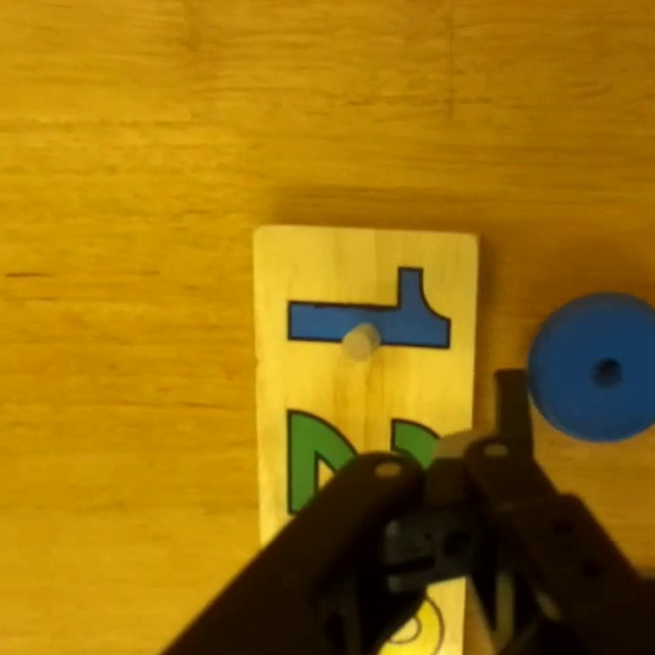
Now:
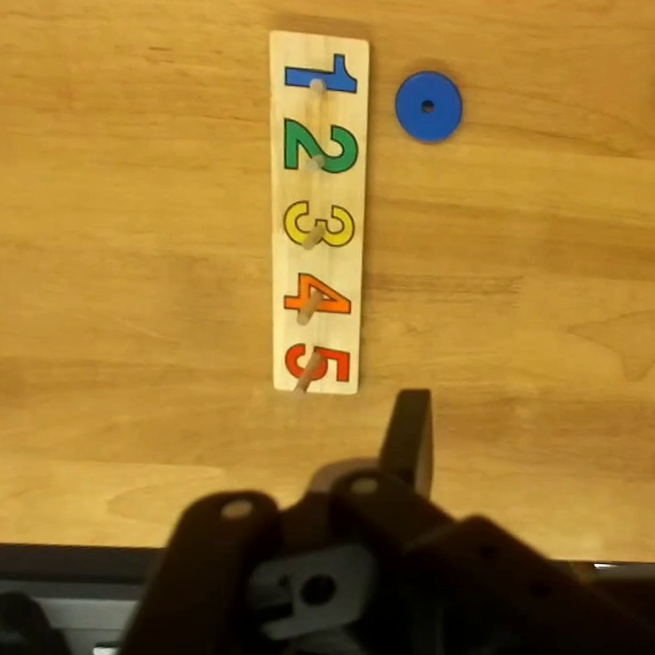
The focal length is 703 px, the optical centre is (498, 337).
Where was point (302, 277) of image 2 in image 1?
out of view
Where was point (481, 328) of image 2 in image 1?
out of view
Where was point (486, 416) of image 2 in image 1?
out of view
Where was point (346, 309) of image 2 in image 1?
out of view
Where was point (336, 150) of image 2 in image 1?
hidden
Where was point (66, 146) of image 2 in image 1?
out of view
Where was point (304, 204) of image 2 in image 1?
hidden
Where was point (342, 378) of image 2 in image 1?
out of view
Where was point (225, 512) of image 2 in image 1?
on the gripper
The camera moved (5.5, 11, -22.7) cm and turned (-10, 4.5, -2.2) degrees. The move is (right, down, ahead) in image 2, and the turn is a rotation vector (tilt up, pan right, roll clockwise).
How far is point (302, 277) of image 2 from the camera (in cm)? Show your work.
Match in image 1: out of view, so can't triangulate
Depth by eye ≈ 44.2 cm
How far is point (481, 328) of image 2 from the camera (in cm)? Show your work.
Match in image 1: out of view, so can't triangulate
Depth by eye ≈ 46.4 cm
